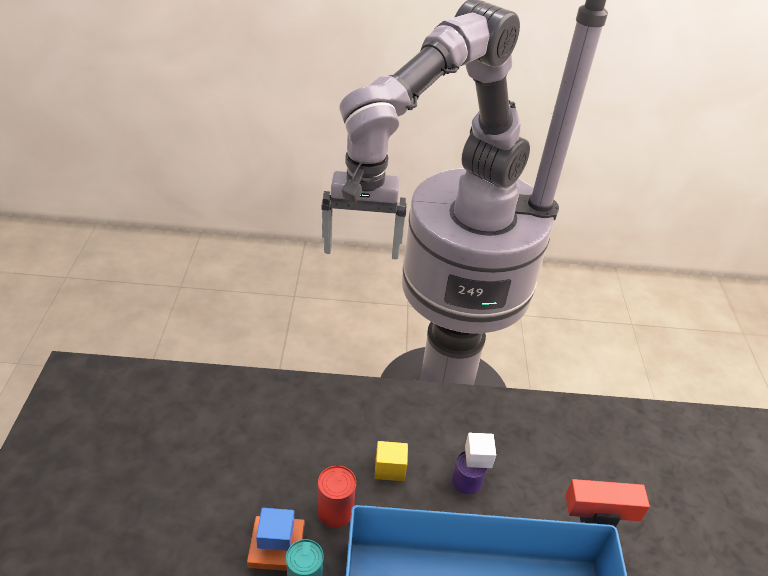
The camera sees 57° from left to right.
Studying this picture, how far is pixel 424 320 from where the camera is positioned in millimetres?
2774

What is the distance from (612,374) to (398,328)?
81.3cm

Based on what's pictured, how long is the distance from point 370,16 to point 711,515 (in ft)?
6.00

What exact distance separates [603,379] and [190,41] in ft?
6.27

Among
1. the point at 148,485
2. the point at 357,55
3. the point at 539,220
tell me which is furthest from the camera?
the point at 357,55

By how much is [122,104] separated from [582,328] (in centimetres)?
196.1

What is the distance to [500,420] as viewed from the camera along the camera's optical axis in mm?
1544

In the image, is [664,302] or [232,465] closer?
[232,465]

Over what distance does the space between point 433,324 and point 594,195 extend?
1239 mm

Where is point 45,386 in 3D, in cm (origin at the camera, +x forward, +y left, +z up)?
(152.2, 72.4, -21.1)

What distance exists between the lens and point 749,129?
8.620 feet

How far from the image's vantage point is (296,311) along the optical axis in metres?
2.76

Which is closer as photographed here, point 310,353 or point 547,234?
point 547,234

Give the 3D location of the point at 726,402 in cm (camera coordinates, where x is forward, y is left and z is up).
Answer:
(257.7, -124.0, -41.4)

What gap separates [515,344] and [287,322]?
2.864ft

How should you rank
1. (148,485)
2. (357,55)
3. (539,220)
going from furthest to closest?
(357,55), (539,220), (148,485)

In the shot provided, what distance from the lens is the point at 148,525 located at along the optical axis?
130.8cm

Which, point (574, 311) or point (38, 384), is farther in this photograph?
point (574, 311)

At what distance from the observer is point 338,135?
272.0 cm

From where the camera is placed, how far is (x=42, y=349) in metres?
2.53

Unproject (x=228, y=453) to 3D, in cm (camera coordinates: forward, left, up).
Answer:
(143.3, 31.3, -33.3)

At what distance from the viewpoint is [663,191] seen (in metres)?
2.83

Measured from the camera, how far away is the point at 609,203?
2876 mm
